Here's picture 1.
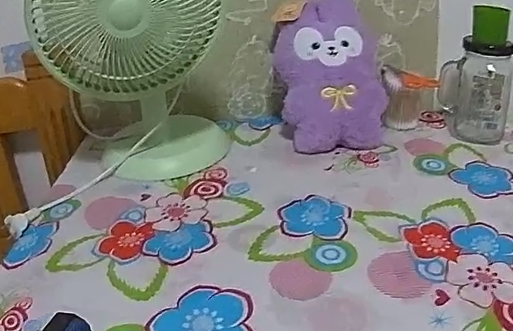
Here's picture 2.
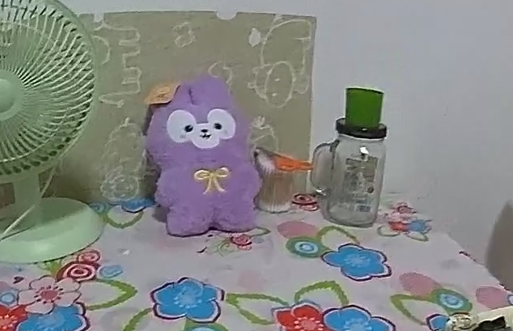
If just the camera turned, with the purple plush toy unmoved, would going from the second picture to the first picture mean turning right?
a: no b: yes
a: no
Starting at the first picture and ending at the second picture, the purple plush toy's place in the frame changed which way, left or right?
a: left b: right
a: left
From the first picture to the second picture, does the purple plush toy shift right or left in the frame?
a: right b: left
b: left
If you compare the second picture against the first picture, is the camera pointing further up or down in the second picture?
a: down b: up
b: up
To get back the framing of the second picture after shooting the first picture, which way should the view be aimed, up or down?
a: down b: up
b: up
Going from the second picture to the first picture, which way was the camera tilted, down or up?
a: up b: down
b: down
